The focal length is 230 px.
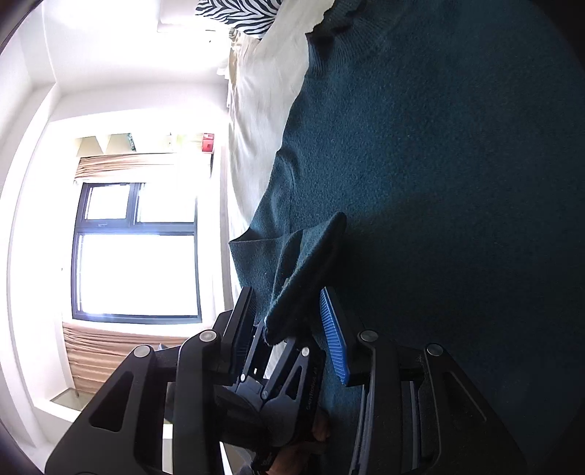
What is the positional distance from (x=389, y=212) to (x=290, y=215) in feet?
0.458

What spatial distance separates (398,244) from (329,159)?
0.096m

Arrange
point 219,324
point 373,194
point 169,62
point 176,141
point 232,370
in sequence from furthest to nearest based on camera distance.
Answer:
1. point 176,141
2. point 169,62
3. point 373,194
4. point 219,324
5. point 232,370

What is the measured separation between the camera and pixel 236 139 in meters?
0.594

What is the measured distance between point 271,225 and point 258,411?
223 millimetres

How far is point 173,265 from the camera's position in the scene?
2.196 m

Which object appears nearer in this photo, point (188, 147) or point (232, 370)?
point (232, 370)

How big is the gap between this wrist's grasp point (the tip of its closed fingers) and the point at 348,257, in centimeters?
5.4

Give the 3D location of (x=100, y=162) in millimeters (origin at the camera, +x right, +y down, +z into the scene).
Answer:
(-2118, -804, 1836)

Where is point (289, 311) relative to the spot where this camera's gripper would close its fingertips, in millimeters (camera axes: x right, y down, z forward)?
(2, 15, 12)

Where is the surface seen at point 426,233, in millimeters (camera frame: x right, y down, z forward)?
(69, 0, 95)

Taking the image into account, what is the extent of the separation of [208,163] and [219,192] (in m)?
1.092

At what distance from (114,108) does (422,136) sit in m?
2.278

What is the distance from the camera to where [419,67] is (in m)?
0.083

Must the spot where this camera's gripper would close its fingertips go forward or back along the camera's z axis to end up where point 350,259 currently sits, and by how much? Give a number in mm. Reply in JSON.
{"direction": "forward", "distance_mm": 24}

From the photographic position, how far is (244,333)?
0.274ft

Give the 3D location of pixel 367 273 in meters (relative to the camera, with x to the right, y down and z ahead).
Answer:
(0.053, 0.026, 0.137)

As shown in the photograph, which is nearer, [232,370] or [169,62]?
[232,370]

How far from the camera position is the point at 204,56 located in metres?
1.388

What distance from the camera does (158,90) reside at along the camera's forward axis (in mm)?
1517

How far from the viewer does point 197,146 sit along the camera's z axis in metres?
2.239

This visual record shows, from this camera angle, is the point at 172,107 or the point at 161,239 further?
the point at 161,239

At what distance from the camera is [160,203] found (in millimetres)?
2272

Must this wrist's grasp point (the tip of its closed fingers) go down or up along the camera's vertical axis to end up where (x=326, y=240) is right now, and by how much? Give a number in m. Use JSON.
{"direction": "up", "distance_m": 0.032}

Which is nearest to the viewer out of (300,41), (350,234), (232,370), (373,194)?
(232,370)

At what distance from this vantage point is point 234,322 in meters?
0.085

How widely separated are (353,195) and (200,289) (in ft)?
7.546
